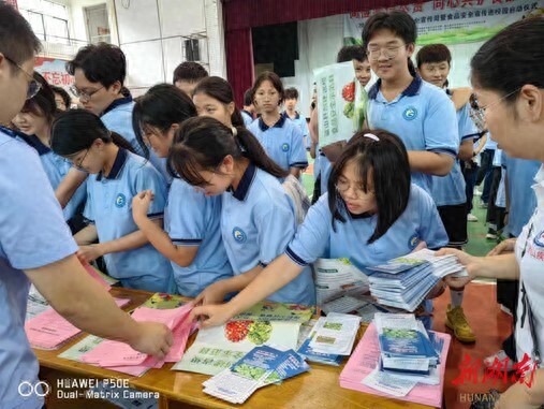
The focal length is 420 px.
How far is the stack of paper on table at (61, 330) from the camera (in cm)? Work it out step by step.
Edge pixels: (32, 347), (122, 298)
Physical size ≈ 34.1 cm
Apparent size = √((122 - 32)² + (347 - 298)²) = 102 px
Distance from the camera = focal length · physical size / apparent size = 420 · 34.1 / 102 = 140.4 cm
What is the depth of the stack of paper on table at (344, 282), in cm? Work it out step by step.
Edge pixels: (315, 282), (367, 282)
Physical size ≈ 17.3 cm
Apparent size = 367 - 315 = 52 px
Distance from the camera = focal length · physical size / apparent size = 420 · 17.3 / 52 = 139.7 cm
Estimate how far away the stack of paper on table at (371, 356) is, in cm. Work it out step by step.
Edge pixels: (339, 374), (442, 392)
Physical size ≈ 25.5 cm
Apparent size = √((442 - 339)² + (392 - 374)²) = 105 px
Distance from the camera = focal length · physical size / apparent size = 420 · 25.5 / 105 = 102.0 cm
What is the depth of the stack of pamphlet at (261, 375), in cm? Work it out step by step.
Edge pixels: (208, 395), (295, 351)
Physical size ≈ 25.0 cm
Apparent size = √((295 - 208)² + (395 - 351)²) = 97 px
Distance from the camera = focal length · physical size / apparent size = 420 · 25.0 / 97 = 108.2 cm
